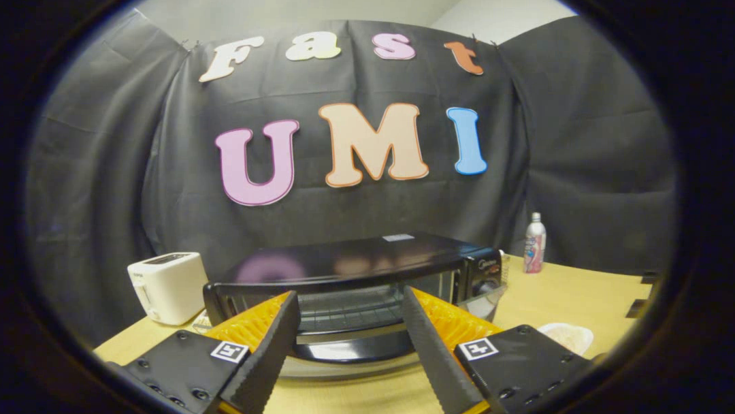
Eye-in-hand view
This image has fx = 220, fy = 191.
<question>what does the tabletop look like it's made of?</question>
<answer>Light-colored wood or wood laminate</answer>
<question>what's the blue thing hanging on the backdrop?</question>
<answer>A letter I</answer>
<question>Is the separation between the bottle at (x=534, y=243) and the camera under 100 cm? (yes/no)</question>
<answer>yes</answer>
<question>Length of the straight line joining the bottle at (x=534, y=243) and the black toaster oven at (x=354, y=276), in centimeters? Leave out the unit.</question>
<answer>57.5</answer>
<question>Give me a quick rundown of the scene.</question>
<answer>A two-fingered gripper with orange and black fingers is facing a black toaster oven on a light tabletop. A cream-colored boxy appliance sits to the left, with a bottle and a white dish on the right. Behind it all is a black cloth backdrop with colorful letters reading "Fast UMI".</answer>
